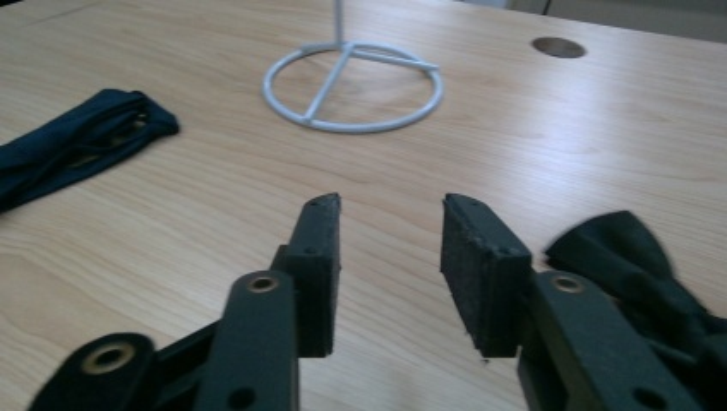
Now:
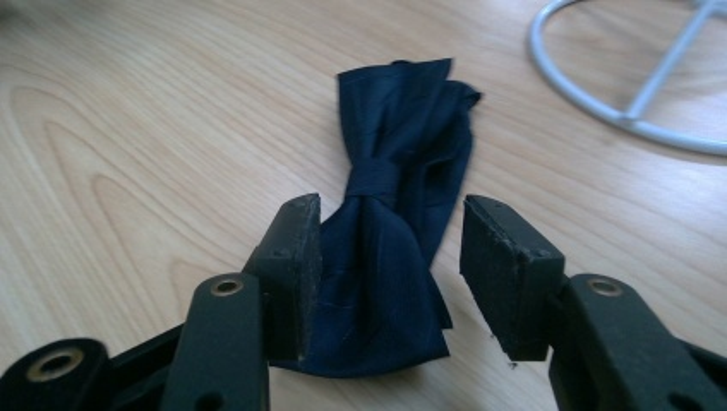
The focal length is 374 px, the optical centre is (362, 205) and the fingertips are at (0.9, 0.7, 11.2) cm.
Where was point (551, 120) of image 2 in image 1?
[265, 128]
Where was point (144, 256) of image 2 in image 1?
out of view
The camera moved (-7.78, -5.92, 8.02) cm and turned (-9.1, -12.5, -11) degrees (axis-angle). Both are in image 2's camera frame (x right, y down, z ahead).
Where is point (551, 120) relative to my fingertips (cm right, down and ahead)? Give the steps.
Same point in image 1: (265, 128)
Lens distortion: small
Without the rotation = (265, 128) rotated by (9.1, 12.5, 11) degrees = (368, 57)
Shift in x = 368 − 551 = -183 px
Pixels from centre = 368 − 362 = 6 px
Depth = (focal length × move right − pixels from centre × move ahead) / shift = (374 × (-7.78) − 6 × 8.02) / (-183) = (-2909.72 − 48.12) / (-183) = -2957.84 / (-183) = 16.2 cm
Right of the camera = (x − centre x) × depth / focal length = (551 − 362) × 16.2 / 374 = 8.2 cm
Down from the camera = (y − centre y) × depth / focal length = (120 − 205) × 16.2 / 374 = -3.7 cm
From the fingertips = (right, down, depth) − fingertips = (8.2, -3.7, 16.2) − (0.9, 0.7, 11.2) = (7.3, -4.4, 5.0) cm
Between the fingers? no
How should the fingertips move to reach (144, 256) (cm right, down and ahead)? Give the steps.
Same point in image 1: out of view, so can't triangulate
Depth by eye ≈ 12.8 cm
Right of the camera = (x − centre x) × depth / focal length = (144 − 362) × 12.8 / 374 = -7.5 cm
Down from the camera = (y − centre y) × depth / focal length = (256 − 205) × 12.8 / 374 = 1.7 cm
From the fingertips = (right, down, depth) − fingertips = (-7.5, 1.7, 12.8) − (0.9, 0.7, 11.2) = (-8.4, 1.0, 1.6) cm
Between the fingers? no
